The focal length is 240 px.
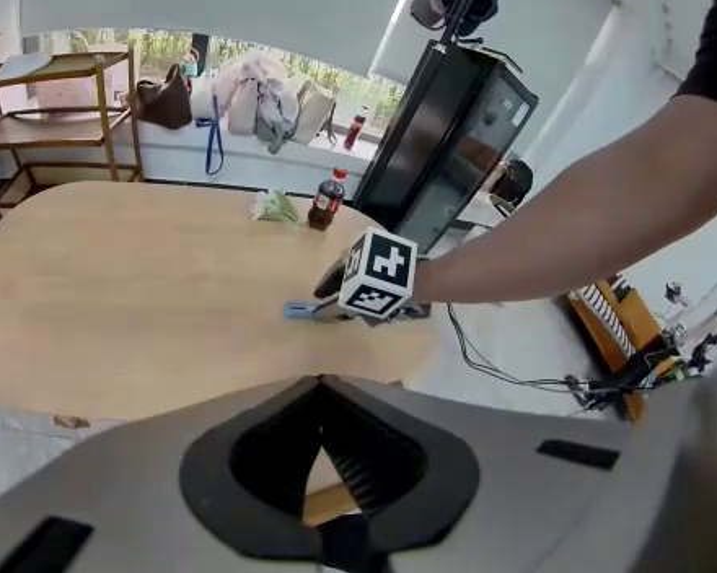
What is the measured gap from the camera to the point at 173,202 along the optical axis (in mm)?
414

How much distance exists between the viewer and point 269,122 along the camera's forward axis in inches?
32.94

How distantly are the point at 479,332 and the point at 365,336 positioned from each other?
1175 millimetres

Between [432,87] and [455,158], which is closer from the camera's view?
[432,87]

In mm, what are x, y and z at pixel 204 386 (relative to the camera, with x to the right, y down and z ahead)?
(-198, 141, 282)

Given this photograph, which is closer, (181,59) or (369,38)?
(181,59)

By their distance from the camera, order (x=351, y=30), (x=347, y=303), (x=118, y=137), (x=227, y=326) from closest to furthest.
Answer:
(x=347, y=303)
(x=227, y=326)
(x=118, y=137)
(x=351, y=30)

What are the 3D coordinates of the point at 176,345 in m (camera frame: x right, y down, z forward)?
(-0.250, 0.092, 0.289)

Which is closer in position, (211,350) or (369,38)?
(211,350)

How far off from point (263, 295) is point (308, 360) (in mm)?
135

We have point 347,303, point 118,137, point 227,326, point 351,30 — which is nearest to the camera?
point 347,303

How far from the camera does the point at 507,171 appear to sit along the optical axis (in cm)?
178.3

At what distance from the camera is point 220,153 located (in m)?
0.873

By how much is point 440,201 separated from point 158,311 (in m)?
1.146

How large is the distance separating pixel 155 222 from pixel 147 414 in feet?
1.156

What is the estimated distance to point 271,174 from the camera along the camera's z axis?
1.076 meters

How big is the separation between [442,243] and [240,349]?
1.750 m

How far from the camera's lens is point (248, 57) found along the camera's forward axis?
0.696 meters

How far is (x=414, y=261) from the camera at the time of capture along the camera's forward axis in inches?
11.27

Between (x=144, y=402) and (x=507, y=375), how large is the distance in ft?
5.129

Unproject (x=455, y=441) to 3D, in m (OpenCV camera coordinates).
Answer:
(0.028, 0.044, 0.065)

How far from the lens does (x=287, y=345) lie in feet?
1.238

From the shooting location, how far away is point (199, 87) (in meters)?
0.663
